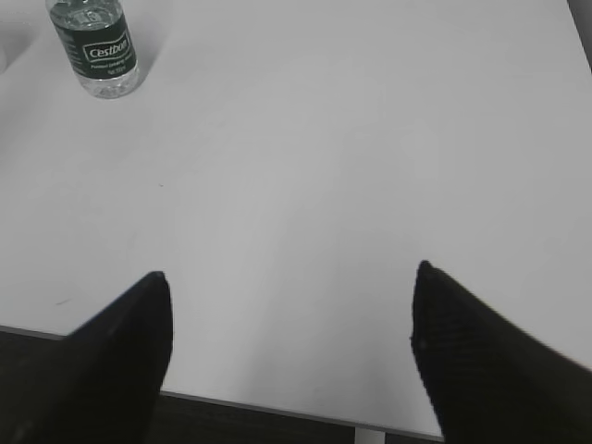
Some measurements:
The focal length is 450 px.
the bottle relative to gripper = left by 17.0 cm, up by 3.5 cm, forward by 33.5 cm
